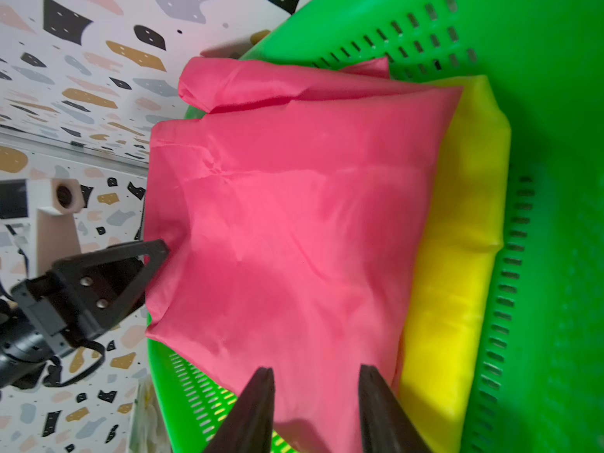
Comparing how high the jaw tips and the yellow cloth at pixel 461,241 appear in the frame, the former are lower.
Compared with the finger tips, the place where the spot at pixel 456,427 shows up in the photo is lower.
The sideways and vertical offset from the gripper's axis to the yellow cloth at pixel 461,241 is 7 centimeters to the right and 3 centimeters up.
